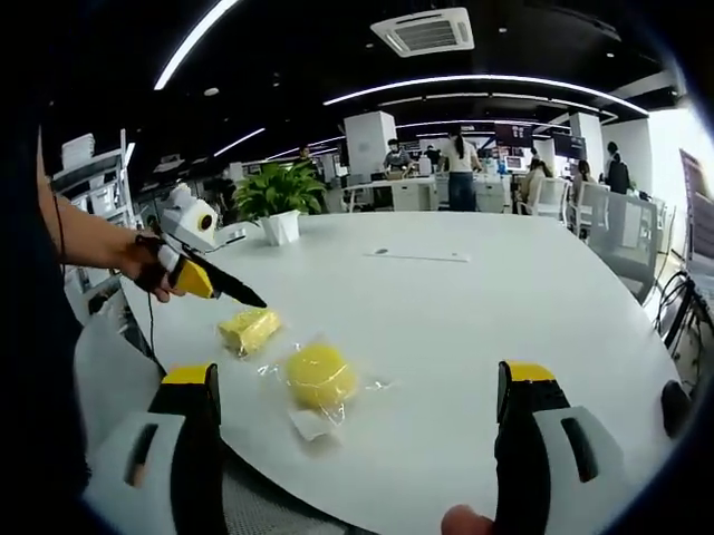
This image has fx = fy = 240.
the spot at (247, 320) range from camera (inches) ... 14.4
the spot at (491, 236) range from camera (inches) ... 28.2
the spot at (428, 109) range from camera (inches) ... 186.4
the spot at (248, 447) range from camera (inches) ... 6.9
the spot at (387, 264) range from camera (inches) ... 24.1
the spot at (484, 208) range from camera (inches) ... 106.0
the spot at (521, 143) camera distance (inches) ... 87.1
